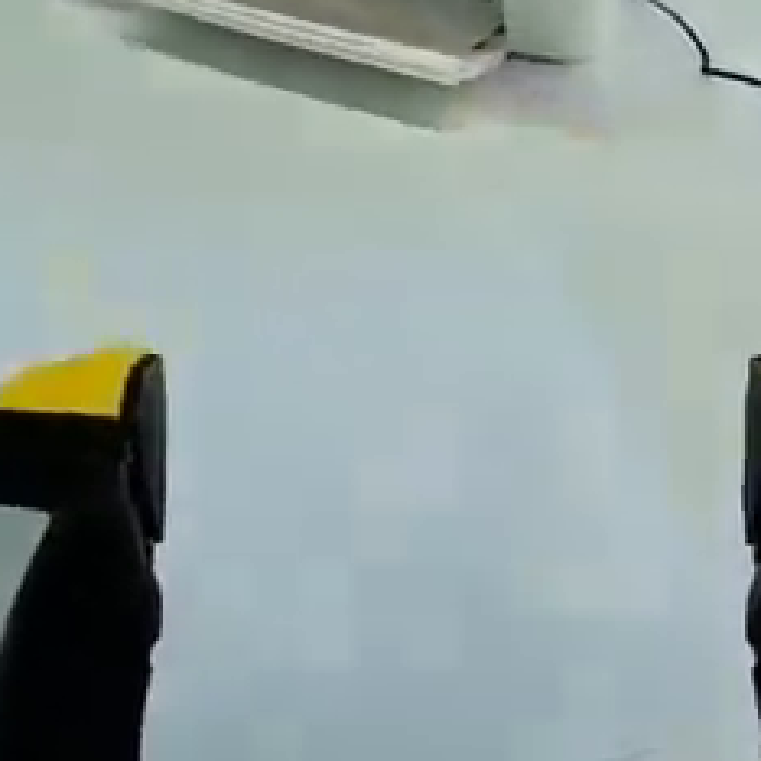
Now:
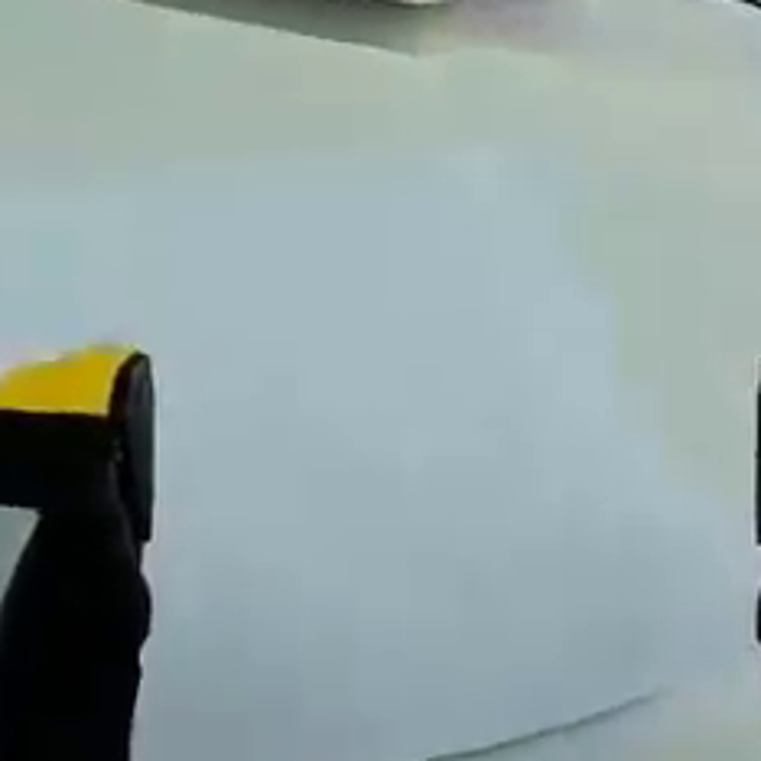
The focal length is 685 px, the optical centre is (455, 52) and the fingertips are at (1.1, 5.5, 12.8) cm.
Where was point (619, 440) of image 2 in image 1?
[629, 515]
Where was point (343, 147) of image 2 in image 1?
[374, 230]
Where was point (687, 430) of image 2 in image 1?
[691, 507]
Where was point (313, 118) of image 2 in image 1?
[345, 198]
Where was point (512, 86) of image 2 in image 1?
[534, 166]
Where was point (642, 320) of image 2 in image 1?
[653, 405]
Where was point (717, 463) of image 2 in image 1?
[715, 537]
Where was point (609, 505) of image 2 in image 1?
[619, 573]
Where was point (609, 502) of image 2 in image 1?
[619, 570]
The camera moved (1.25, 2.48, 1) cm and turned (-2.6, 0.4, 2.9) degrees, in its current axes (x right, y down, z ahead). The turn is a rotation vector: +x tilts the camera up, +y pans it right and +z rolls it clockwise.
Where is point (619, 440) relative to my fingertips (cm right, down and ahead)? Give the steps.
Same point in image 1: (629, 515)
Lens distortion: too large to triangulate
Depth ≈ 15.1 cm
Right of the camera ≈ 4.2 cm
Down from the camera ≈ 9.9 cm
From the fingertips = (right, down, depth) - fingertips = (4.2, 9.9, 15.1) - (1.1, 5.5, 12.8) = (3.1, 4.4, 2.3) cm
Between the fingers? no
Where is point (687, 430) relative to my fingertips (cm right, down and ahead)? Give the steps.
Same point in image 1: (691, 507)
Lens distortion: too large to triangulate
Depth ≈ 15.2 cm
Right of the camera ≈ 6.1 cm
Down from the camera ≈ 9.9 cm
From the fingertips = (right, down, depth) - fingertips = (6.1, 9.9, 15.2) - (1.1, 5.5, 12.8) = (5.0, 4.4, 2.4) cm
Between the fingers? no
